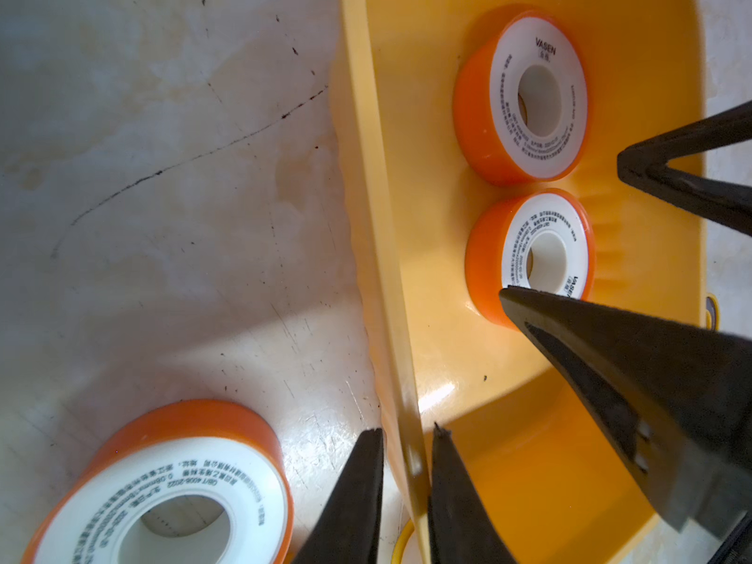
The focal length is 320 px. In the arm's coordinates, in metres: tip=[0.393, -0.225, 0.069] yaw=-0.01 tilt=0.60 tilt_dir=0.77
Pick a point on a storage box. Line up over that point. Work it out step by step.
Storage box: at (374, 244)
Where the gripper would land: (398, 451)
Error right in the image ≈ -0.013 m
Error up in the image ≈ 0.058 m
Image right, in the arm's axes = (cos(yaw), sin(yaw)) = (cos(-0.01), sin(-0.01)) = (1.000, -0.010)
Image up, in the arm's axes = (-sin(yaw), cos(yaw)) = (0.010, 1.000)
Move = error right × image right + error up × image up = -0.013 × (1.000, -0.010) + 0.058 × (0.010, 1.000) = (-0.012, 0.058) m
Target = tip + move = (0.393, -0.225) + (-0.012, 0.058) = (0.381, -0.167) m
Length of the move = √((-0.012)² + 0.058²) = 0.059 m
Lined up already (within 0.02 m)? 0.059 ≥ 0.02, so no
